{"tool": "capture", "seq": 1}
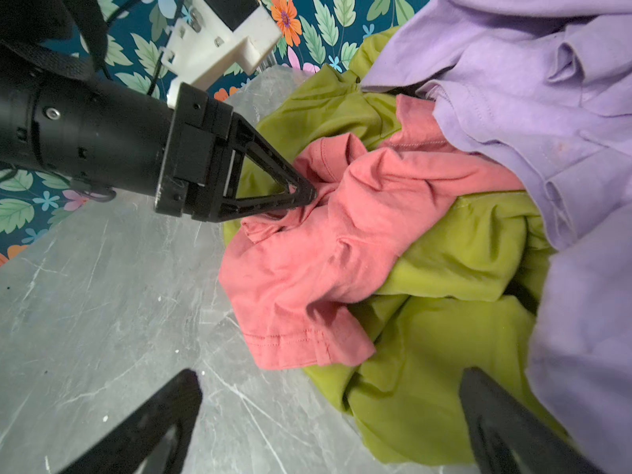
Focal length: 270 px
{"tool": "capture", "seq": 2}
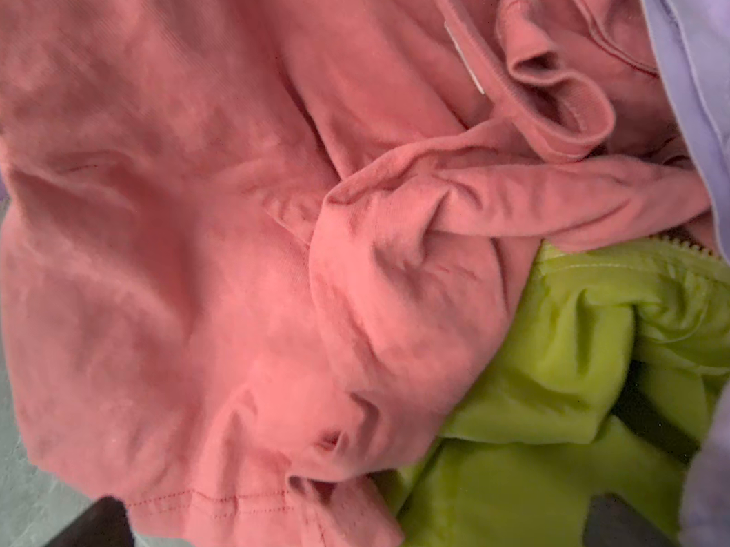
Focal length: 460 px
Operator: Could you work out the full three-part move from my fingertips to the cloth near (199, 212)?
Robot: left by 5.8 cm, up by 1.9 cm, forward by 10.6 cm
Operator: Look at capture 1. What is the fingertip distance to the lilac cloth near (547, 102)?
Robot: 20.8 cm
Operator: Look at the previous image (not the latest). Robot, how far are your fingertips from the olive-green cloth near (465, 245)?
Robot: 12.1 cm
